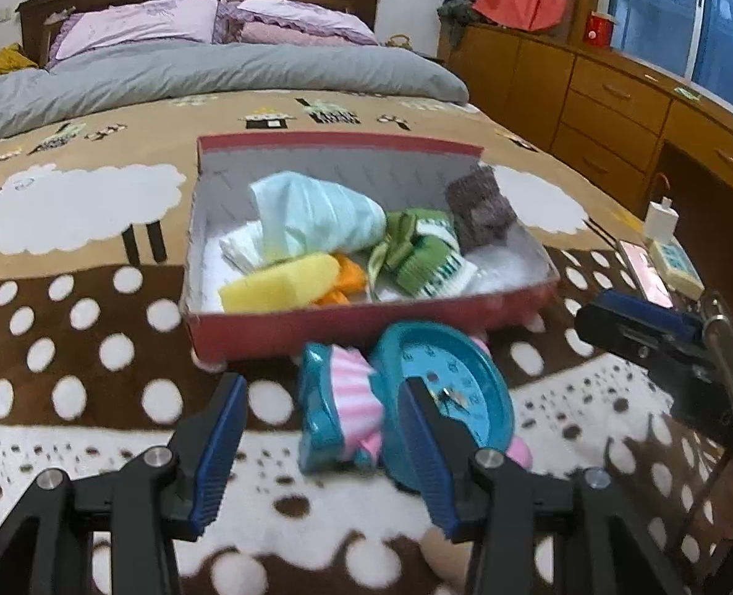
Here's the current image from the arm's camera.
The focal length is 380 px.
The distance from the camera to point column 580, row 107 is 129.9 centimetres.
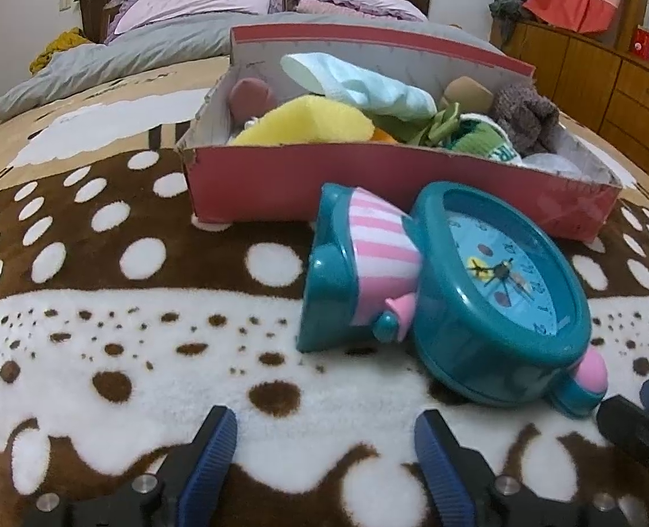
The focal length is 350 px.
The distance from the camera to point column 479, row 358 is 10.2 centimetres.
